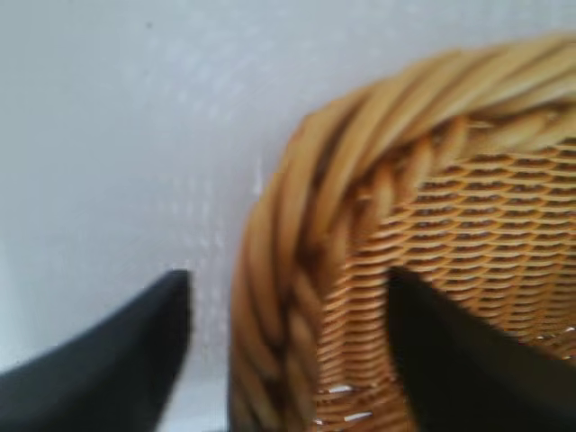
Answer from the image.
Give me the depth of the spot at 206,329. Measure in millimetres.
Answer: The camera is 190 millimetres from the spot at 206,329.
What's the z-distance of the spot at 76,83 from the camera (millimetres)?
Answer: Looks like 135 millimetres.
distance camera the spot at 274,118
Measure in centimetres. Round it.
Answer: 16 centimetres.
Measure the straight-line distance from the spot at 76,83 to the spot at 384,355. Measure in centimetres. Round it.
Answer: That's roughly 15 centimetres.
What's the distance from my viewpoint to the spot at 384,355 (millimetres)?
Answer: It's about 195 millimetres away.
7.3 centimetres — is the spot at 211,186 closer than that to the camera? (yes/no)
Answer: no
